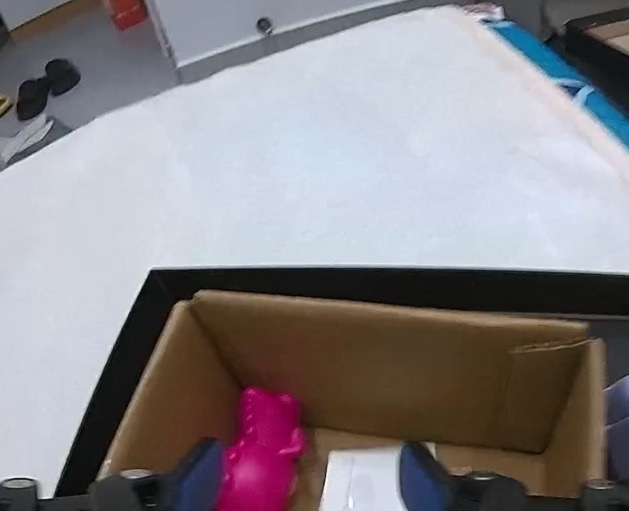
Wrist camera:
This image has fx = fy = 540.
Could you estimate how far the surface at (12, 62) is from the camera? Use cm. approximately 203.6 cm
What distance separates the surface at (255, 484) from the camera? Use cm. approximately 20.0 cm
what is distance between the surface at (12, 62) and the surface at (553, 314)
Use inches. approximately 97.1 in
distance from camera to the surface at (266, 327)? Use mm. approximately 202 mm
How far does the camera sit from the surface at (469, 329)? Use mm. approximately 173 mm
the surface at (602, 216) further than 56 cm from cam no
